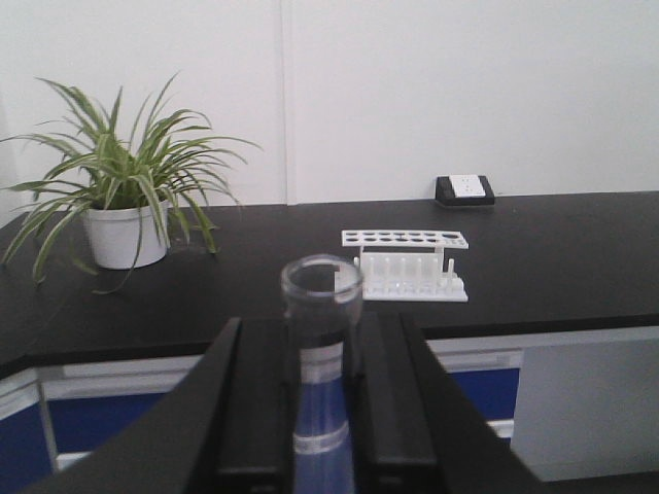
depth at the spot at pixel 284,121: 5 ft.
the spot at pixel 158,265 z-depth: 3 ft.
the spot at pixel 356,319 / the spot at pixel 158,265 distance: 3 ft.
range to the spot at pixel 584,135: 5 ft.
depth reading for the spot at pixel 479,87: 5 ft.
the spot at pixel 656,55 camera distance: 5 ft.
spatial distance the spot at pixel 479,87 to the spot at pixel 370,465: 5 ft.
